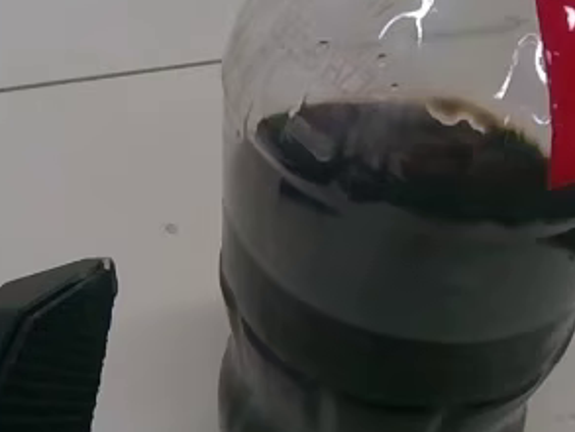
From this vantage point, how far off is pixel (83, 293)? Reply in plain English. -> Depth: 90 mm.
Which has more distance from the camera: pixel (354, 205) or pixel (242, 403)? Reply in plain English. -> That's pixel (242, 403).
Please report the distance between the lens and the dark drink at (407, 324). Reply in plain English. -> About 103 mm from the camera.
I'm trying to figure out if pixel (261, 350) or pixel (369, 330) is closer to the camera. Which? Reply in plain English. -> Should be pixel (369, 330).
